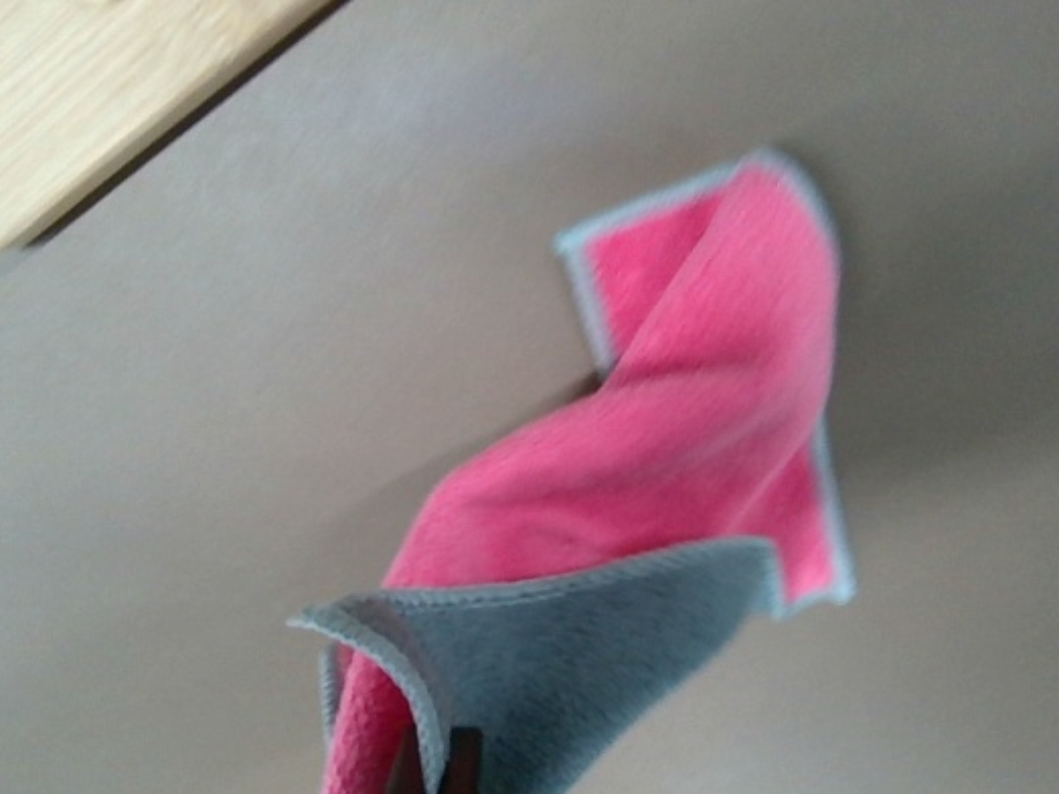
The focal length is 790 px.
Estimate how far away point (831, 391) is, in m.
0.24
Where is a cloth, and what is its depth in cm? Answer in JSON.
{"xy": [705, 485], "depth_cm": 22.0}
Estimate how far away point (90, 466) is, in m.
0.27
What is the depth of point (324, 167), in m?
0.23
